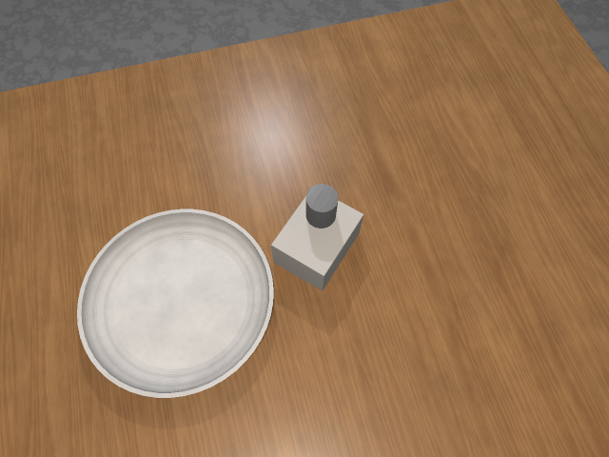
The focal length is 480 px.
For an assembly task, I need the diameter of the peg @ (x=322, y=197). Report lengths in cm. 3.3 centimetres
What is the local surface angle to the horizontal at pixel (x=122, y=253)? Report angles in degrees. 31 degrees
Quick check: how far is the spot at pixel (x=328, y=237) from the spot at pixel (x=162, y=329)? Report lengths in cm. 20.2 centimetres
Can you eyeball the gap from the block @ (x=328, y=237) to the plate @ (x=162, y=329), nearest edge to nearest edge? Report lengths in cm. 0.8 centimetres
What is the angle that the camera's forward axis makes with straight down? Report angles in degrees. 25 degrees
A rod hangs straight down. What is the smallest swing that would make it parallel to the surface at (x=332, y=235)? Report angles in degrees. 90 degrees
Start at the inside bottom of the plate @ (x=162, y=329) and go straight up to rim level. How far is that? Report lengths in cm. 2.0 centimetres
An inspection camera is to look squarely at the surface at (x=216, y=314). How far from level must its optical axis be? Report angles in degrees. 90 degrees
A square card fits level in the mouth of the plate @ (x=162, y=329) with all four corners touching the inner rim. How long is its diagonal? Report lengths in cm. 19.6 centimetres
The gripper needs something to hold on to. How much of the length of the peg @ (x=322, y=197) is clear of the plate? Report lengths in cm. 3.8 centimetres
